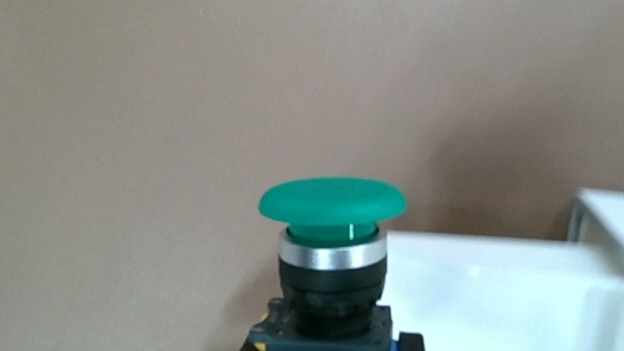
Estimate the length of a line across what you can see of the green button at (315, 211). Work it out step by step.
Physical size: about 3.9 cm
Edges: (261, 211), (402, 211)
Size in the image = 402 - 261 = 141 px
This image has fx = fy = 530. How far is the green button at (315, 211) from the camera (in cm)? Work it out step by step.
Distance = focal length * physical size / size in the image = 530 * 3.9 / 141 = 14.7 cm
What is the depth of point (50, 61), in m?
0.449
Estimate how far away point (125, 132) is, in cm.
46.0
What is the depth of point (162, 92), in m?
0.447
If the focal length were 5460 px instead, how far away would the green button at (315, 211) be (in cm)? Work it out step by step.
Distance = focal length * physical size / size in the image = 5460 * 3.9 / 141 = 151.0 cm
